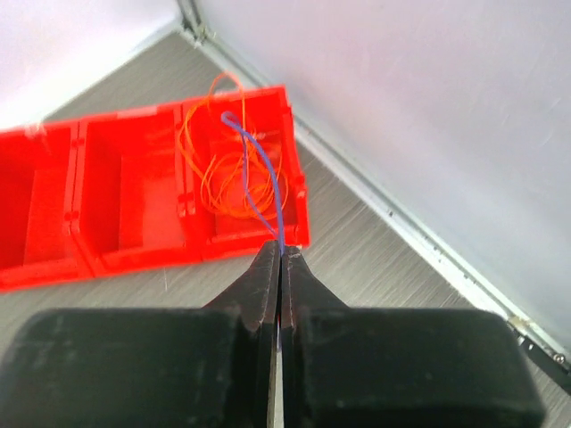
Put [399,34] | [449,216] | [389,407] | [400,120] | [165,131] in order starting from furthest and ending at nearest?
[165,131], [449,216], [400,120], [399,34], [389,407]

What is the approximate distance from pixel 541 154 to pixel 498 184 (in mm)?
56

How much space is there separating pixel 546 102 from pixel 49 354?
29.1cm

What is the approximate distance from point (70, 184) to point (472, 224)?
0.433 meters

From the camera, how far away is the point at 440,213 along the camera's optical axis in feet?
1.340

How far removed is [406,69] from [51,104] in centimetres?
50.1

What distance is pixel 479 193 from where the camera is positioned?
33.8 centimetres

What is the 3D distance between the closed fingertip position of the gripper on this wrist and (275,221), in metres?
0.267

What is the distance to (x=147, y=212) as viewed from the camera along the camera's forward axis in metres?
0.435

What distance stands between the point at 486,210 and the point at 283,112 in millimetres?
235

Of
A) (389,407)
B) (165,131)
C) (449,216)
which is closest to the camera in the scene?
(389,407)

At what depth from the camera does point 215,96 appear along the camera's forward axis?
0.396 m

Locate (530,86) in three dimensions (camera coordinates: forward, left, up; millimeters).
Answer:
(231, -163, 85)

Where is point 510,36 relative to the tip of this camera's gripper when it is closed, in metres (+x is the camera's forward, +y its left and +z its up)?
(0.070, -0.145, 0.131)

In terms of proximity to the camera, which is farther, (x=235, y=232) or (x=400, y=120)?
(x=235, y=232)

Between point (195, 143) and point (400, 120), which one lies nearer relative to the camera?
point (400, 120)

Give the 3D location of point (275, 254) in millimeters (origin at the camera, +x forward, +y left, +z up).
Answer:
(128, 4, -15)

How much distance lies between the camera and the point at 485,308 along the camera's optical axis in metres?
0.382

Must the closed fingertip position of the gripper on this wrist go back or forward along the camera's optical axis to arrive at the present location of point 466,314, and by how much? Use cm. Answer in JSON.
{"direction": "back", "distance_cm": 11.5}

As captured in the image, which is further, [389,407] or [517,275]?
[517,275]

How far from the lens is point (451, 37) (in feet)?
0.825

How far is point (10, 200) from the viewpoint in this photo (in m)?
0.418

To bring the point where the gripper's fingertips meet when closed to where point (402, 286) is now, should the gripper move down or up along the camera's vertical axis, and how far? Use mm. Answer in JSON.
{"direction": "down", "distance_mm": 64}

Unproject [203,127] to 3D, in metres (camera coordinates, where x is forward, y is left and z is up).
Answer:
(0.436, 0.104, 0.107)

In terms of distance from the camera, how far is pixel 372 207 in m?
0.424

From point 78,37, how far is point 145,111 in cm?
21.1

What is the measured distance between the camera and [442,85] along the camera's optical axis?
0.939 feet
